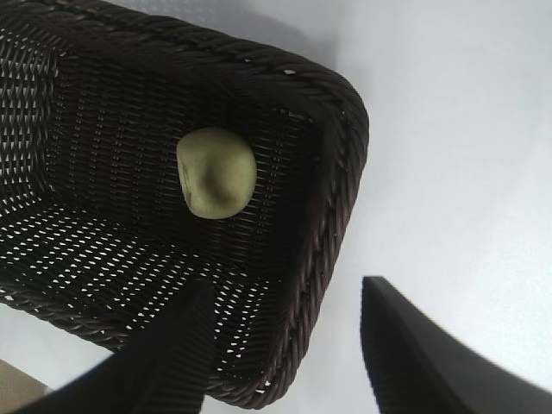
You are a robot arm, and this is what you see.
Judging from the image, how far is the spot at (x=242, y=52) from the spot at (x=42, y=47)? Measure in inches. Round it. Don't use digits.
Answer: eight inches
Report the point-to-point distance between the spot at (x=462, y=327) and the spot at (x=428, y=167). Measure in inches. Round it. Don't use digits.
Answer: five inches
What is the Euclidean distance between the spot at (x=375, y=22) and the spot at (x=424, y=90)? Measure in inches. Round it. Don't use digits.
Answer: two inches
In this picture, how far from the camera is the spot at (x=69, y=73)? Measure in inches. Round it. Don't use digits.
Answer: fourteen inches
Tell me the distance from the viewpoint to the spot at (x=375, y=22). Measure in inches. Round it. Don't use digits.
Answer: twelve inches
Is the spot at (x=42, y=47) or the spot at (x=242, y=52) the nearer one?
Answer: the spot at (x=242, y=52)
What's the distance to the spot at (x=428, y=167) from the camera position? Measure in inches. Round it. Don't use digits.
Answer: twelve inches
